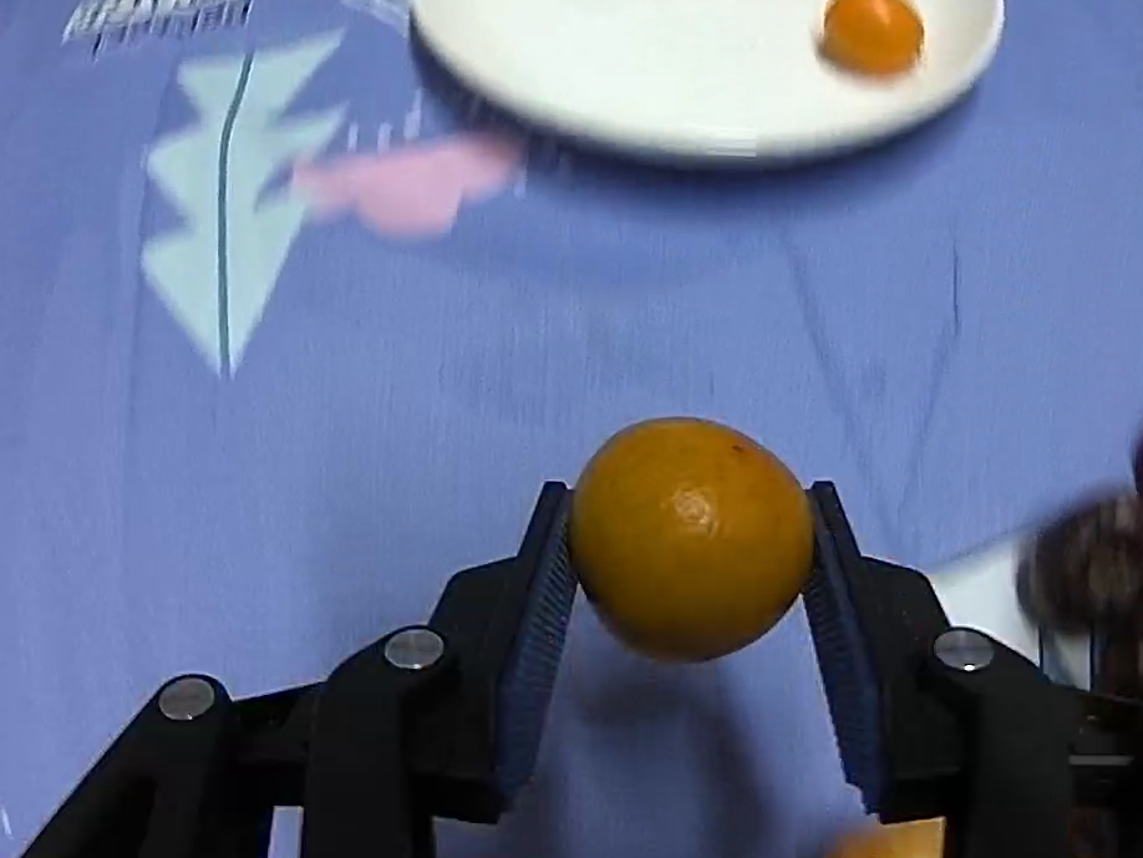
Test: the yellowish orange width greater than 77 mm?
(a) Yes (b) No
b
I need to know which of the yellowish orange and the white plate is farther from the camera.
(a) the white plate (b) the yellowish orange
a
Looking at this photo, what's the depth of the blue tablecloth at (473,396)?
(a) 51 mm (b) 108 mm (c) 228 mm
c
